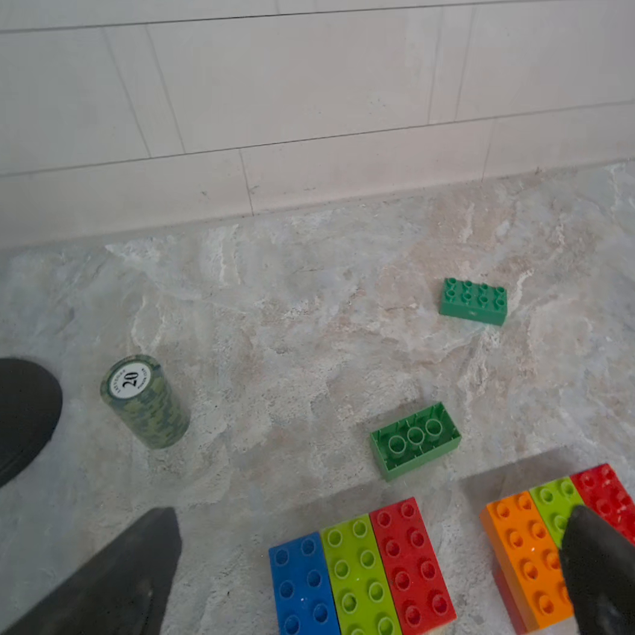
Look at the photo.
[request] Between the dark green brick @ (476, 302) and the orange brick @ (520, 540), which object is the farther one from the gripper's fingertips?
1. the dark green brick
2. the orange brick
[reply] 1. the dark green brick
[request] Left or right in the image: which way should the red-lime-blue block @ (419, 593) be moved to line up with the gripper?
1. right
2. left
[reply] 2. left
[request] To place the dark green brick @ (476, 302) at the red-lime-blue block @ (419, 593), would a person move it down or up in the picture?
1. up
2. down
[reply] 2. down
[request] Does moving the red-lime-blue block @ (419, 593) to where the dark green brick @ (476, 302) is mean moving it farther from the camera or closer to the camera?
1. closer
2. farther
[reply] 2. farther
